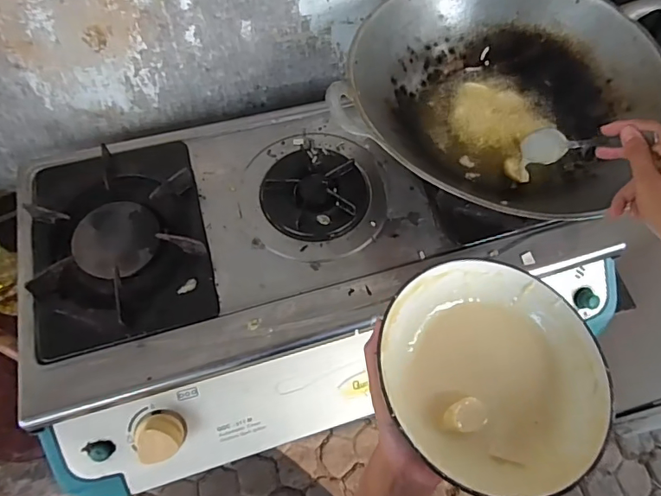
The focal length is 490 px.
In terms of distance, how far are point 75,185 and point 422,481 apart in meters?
0.545

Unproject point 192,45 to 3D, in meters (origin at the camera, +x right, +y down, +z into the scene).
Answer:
(-0.179, -0.265, 0.638)

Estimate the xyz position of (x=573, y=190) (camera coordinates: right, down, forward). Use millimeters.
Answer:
(282, -67, 553)

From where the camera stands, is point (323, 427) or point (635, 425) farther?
point (635, 425)

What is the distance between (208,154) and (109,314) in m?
0.240

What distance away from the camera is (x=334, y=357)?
591mm

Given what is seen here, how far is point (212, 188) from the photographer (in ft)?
2.093

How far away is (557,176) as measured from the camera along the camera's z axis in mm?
575

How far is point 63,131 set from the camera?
71.7cm

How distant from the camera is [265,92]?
29.08 inches

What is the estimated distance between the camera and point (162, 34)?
0.614 m

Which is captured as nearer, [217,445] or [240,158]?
[217,445]

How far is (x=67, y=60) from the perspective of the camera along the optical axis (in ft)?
2.026

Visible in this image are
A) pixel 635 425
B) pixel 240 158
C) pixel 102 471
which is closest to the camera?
pixel 102 471

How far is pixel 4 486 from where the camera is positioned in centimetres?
122.1

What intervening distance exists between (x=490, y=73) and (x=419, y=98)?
0.372 feet

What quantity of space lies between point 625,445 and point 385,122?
4.185ft

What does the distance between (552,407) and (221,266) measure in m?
0.384

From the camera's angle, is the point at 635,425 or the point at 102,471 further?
the point at 635,425

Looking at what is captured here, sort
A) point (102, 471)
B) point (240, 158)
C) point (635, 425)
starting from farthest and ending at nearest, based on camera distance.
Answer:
point (635, 425) > point (240, 158) > point (102, 471)

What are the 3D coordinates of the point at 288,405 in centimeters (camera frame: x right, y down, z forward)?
(-4.9, 18.7, 58.8)

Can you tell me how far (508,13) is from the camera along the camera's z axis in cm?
63.3

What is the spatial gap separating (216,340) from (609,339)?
968 mm
